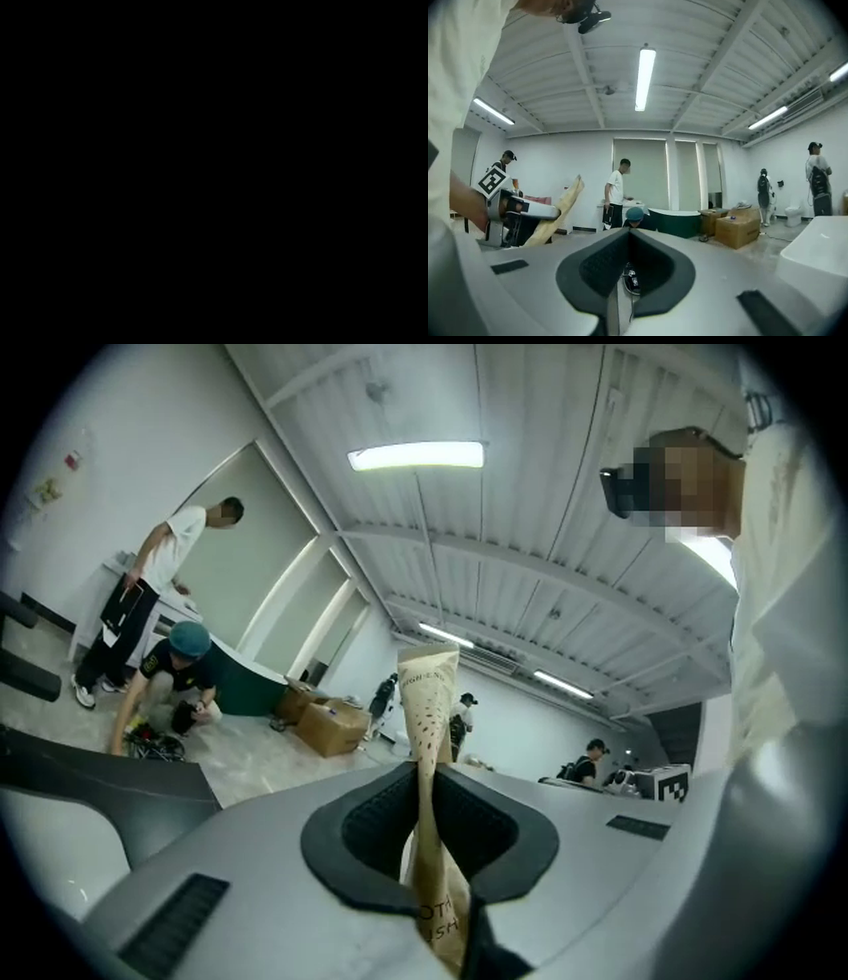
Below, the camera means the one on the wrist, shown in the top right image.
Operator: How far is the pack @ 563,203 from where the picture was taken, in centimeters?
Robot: It's about 21.2 centimeters away.
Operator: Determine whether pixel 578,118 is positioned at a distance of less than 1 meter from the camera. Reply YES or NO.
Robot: NO
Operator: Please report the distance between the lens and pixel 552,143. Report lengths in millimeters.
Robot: Approximately 3079 millimeters.
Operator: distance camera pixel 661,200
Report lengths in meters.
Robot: Approximately 3.264 meters.
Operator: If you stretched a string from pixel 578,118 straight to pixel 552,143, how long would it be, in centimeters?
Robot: 124.7 centimeters
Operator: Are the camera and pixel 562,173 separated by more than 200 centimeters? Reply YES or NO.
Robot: YES
